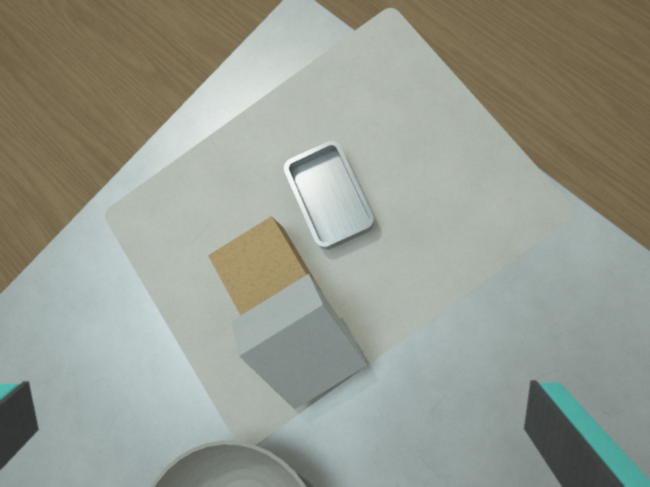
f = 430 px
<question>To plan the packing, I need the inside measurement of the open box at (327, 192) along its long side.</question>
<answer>~8.7 centimeters.</answer>
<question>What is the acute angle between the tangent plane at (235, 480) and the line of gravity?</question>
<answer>~83°.</answer>
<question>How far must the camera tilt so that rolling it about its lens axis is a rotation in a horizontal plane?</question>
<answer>~12°.</answer>
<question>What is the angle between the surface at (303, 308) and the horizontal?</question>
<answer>~40°.</answer>
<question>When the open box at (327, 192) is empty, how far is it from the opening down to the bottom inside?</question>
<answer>~1.7 centimeters.</answer>
